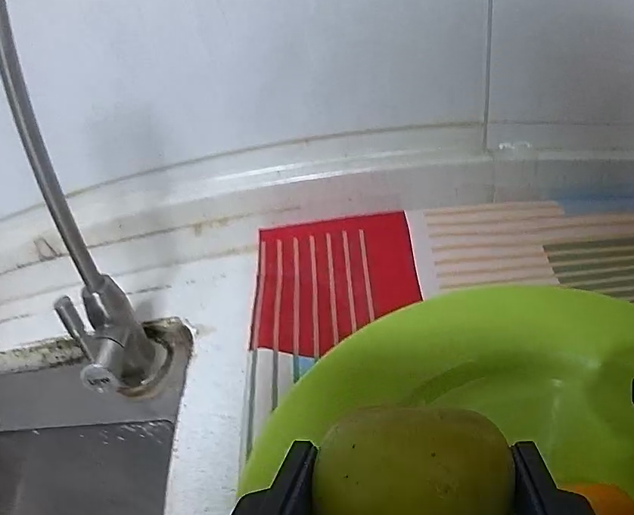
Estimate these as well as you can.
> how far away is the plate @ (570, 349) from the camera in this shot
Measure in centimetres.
17.5
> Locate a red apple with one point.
no red apple visible
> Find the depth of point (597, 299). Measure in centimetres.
18.6
